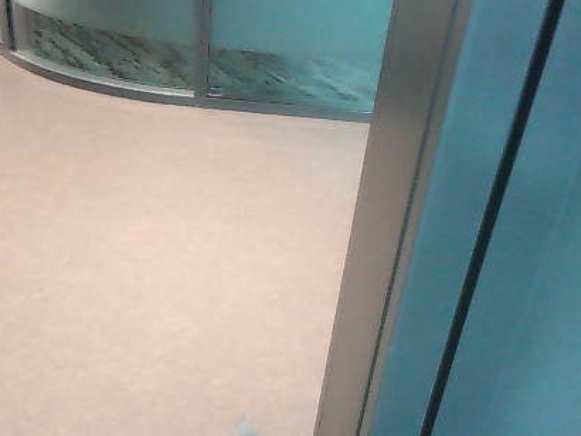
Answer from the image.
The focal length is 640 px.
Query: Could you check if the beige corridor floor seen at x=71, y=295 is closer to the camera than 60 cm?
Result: nope
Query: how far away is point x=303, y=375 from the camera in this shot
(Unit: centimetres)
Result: about 128.9 cm
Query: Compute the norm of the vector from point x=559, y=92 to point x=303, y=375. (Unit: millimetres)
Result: about 1153 mm
